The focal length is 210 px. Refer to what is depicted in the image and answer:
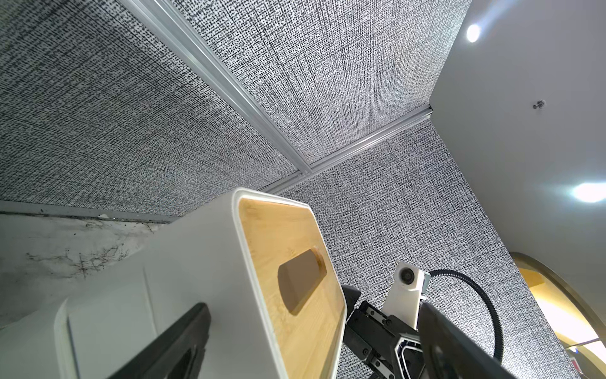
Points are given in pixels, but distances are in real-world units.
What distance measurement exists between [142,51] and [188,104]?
0.338 ft

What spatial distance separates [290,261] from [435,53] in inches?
23.96

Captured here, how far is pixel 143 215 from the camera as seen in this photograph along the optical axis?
61.1cm

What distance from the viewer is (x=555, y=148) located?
1492 millimetres

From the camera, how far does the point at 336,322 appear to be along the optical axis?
7.70 inches

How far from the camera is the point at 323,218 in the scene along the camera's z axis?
79.2cm

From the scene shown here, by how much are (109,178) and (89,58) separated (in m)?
0.29

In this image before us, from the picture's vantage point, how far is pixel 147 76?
321 mm

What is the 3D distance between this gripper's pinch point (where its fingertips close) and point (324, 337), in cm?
8.2

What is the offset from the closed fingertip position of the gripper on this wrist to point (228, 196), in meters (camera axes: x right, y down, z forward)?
(-0.042, -0.049, 0.014)

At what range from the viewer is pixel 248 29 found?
0.31 m

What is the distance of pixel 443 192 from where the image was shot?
2.270 feet

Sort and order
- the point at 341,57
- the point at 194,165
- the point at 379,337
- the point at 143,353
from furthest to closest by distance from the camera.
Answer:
1. the point at 194,165
2. the point at 341,57
3. the point at 379,337
4. the point at 143,353

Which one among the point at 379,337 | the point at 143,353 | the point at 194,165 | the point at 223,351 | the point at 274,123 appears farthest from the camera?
the point at 194,165

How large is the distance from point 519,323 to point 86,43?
1057 millimetres

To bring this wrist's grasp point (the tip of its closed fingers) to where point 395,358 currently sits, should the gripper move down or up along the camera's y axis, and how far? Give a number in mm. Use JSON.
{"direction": "down", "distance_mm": 114}

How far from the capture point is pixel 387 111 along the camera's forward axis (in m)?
0.68

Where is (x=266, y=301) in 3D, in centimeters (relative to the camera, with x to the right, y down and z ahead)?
(-2.1, 5.0, 10.5)

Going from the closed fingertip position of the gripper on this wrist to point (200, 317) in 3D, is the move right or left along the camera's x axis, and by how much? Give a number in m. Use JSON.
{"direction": "left", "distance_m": 0.045}

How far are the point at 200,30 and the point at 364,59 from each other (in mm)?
313

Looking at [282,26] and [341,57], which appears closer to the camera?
[282,26]

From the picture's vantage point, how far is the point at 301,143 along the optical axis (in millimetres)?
654

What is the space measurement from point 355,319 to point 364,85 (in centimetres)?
47.5

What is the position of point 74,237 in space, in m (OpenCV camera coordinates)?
(-0.500, 0.087, 0.447)

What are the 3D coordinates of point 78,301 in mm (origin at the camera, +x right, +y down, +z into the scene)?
(-133, 58, 121)

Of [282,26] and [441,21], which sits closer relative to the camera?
[282,26]
